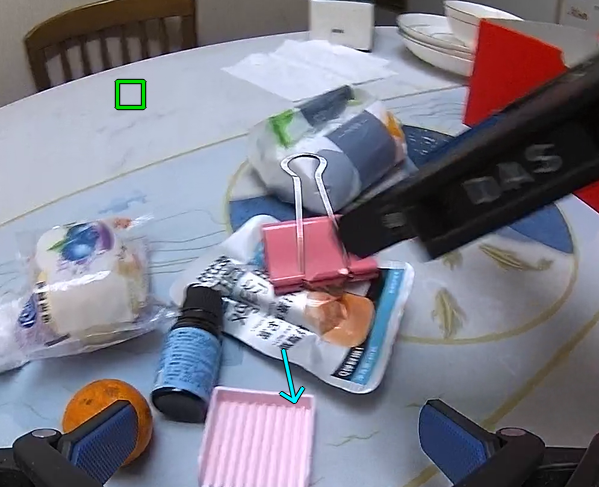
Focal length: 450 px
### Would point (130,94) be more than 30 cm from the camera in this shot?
yes

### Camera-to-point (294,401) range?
approx. 17.6 cm

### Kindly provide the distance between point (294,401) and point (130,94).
approx. 41.3 cm

